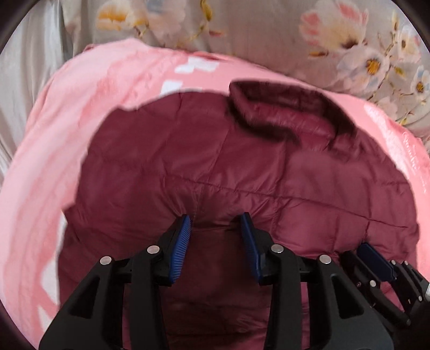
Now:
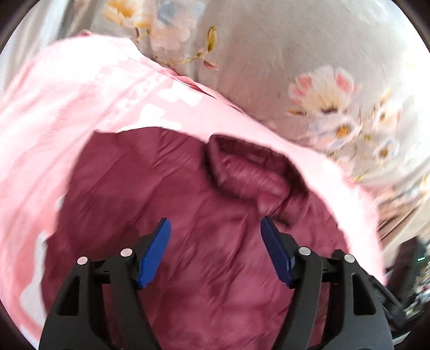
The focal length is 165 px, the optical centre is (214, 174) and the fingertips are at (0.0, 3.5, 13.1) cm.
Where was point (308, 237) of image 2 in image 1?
[367, 174]
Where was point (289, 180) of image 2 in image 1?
[331, 120]
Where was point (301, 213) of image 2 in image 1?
[353, 150]
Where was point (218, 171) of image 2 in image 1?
[244, 110]
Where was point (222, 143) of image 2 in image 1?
[246, 90]
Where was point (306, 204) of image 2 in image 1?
[356, 141]
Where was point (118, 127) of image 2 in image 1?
[139, 104]
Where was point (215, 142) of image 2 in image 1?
[236, 88]
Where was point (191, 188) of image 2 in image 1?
[218, 134]
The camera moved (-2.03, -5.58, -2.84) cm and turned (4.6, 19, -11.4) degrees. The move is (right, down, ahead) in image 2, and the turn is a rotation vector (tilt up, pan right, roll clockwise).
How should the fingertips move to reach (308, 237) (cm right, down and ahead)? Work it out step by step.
Same point in image 1: (367, 174)
Lens distortion: too large to triangulate
Depth: about 25.6 cm
Right of the camera: about 17.3 cm
Down from the camera: about 11.6 cm
From the fingertips = (right, down, depth) - fingertips = (17.3, 11.6, 25.6) - (0.0, 3.5, 13.1) = (17.3, 8.1, 12.5) cm
Between the fingers? no
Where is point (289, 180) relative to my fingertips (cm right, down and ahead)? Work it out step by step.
Same point in image 1: (331, 120)
Lens distortion: too large to triangulate
Depth: about 32.9 cm
Right of the camera: about 16.0 cm
Down from the camera: about 1.3 cm
From the fingertips = (right, down, depth) - fingertips = (16.0, 1.3, 32.9) - (0.0, 3.5, 13.1) = (16.0, -2.2, 19.8) cm
Between the fingers? no
